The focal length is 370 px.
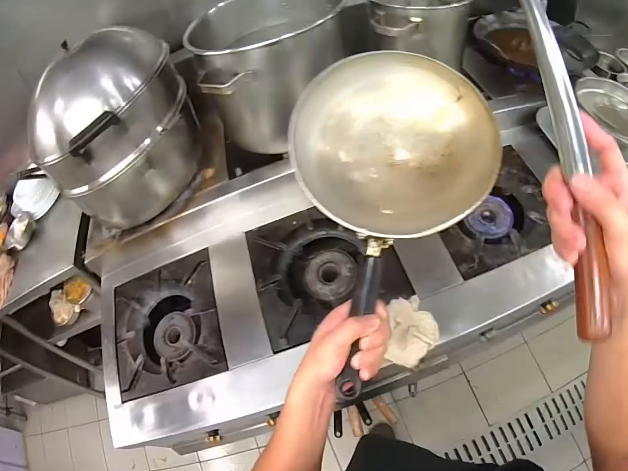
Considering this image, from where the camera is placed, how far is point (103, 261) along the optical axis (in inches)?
36.26

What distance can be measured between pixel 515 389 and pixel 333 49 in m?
1.35

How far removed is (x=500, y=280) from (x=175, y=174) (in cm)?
77.5

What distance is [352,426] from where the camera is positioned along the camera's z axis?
116.0 cm

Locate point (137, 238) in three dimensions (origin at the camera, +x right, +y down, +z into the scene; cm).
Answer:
(-47.9, 0.4, 90.6)

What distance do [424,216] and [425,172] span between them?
0.284 feet

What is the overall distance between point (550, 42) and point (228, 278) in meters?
0.74

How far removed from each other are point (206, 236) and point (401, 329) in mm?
527

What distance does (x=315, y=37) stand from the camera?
67.7cm

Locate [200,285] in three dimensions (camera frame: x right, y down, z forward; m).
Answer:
(-0.263, 0.109, 0.810)

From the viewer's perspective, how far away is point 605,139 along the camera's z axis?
8.48 inches

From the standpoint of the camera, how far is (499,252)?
709mm

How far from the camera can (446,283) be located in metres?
0.81

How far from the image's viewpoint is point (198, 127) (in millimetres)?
871

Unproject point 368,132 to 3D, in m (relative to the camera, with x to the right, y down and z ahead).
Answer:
(0.080, -0.160, 0.552)

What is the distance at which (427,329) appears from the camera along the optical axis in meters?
0.62

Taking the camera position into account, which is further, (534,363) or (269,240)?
(534,363)

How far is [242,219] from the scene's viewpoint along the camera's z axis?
89.6 cm

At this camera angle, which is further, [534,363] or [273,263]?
[534,363]

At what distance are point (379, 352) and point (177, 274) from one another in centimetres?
63.6
